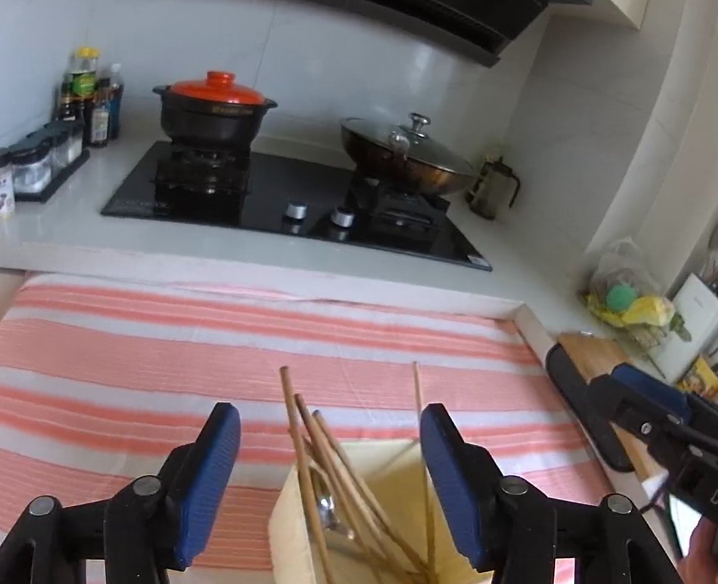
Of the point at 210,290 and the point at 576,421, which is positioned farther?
the point at 576,421

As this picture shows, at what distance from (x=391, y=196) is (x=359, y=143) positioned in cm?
13.3

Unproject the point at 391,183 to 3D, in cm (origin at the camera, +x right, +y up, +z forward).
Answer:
(6.7, 21.7, 74.3)

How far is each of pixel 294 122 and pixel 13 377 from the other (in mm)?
886

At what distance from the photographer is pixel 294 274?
0.545 metres

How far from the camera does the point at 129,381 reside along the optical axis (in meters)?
0.353

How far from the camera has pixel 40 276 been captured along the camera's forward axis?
1.347ft

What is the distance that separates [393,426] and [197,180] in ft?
1.785

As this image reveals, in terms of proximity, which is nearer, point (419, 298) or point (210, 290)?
point (210, 290)

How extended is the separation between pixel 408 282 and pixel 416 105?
647 mm

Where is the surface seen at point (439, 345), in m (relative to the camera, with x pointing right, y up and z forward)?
(0.129, -0.084, 0.595)

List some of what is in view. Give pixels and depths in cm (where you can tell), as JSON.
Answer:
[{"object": "metal spoon", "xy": [331, 512]}, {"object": "cream holder", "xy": [297, 583], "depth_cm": 19.5}]

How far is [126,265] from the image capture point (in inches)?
17.96

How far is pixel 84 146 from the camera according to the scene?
2.231 feet

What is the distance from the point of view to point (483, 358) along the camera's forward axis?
607mm

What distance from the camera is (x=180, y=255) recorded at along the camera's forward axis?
0.479m

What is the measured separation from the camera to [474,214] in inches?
42.90

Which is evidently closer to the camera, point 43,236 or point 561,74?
point 43,236
